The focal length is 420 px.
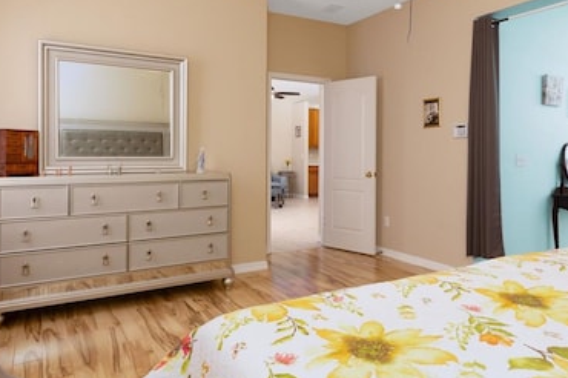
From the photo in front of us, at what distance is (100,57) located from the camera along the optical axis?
348 cm

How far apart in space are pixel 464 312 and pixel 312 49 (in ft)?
14.4

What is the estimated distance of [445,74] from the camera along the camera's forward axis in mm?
3939

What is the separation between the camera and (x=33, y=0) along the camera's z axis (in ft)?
10.8

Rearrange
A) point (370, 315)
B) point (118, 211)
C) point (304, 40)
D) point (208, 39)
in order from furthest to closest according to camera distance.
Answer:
point (304, 40) → point (208, 39) → point (118, 211) → point (370, 315)

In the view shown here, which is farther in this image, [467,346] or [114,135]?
[114,135]

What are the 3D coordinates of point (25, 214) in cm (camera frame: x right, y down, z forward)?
(-170, 16, 297)

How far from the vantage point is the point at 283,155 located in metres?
11.0

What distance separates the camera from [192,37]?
3.85 meters

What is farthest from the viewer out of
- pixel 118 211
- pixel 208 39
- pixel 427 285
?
pixel 208 39

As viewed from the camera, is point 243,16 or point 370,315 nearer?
point 370,315

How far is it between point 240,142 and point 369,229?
71.7 inches

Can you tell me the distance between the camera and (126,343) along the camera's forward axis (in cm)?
274

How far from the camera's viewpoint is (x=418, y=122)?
4.31 metres

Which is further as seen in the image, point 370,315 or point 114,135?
point 114,135

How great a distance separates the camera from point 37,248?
9.92 feet

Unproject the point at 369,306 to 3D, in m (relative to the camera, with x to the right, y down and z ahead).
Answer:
(0.25, 0.33, 1.22)

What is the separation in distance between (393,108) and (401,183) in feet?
2.82

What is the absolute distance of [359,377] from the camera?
2.77ft

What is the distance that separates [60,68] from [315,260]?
9.91ft

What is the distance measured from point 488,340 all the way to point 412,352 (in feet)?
0.66

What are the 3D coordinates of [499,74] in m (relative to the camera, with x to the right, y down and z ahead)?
(2.02, -1.07, 3.69)

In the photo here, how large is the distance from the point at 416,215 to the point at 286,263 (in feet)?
4.86
